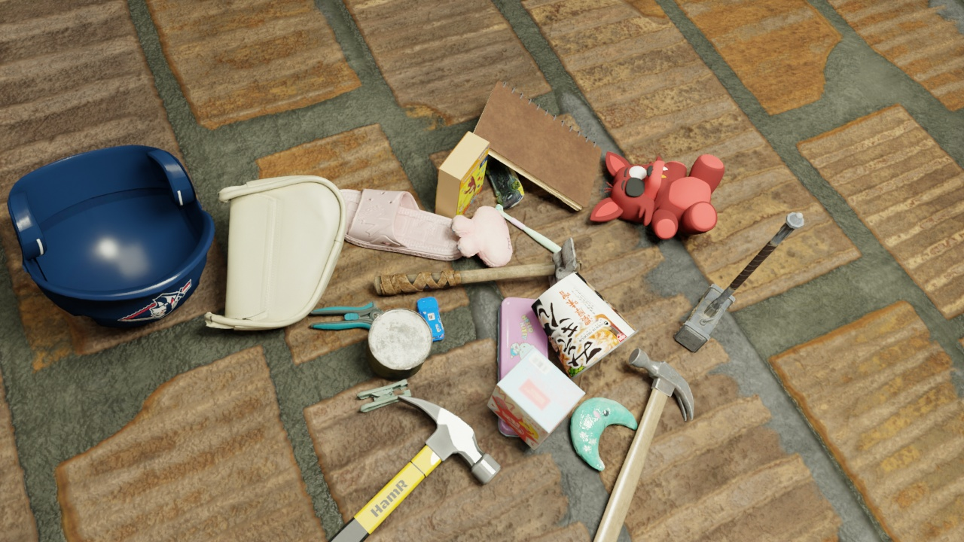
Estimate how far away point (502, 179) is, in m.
1.163
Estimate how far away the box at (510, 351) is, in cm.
102.7
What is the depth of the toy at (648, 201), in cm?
116.0
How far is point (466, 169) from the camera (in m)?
1.099
